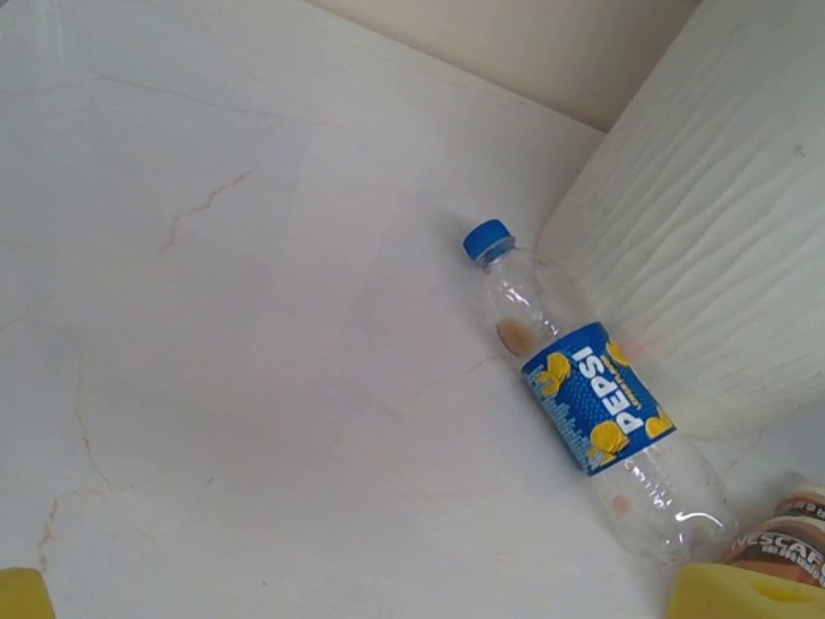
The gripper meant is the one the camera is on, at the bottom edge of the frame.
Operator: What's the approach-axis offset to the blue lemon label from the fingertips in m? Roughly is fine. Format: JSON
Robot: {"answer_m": 0.23}
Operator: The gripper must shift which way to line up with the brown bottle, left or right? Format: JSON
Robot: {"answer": "right"}
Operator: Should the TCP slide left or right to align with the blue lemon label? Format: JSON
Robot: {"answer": "right"}
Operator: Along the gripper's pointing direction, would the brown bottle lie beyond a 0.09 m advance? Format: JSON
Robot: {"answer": true}
